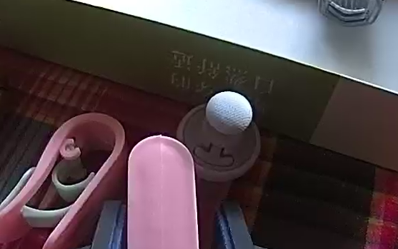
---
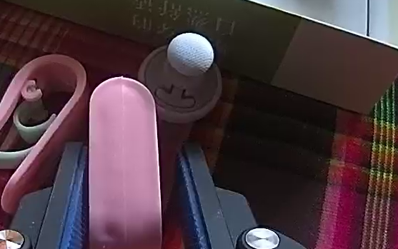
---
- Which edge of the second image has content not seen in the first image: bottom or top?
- Bottom
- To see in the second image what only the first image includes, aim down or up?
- Up
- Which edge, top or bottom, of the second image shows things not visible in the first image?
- Bottom
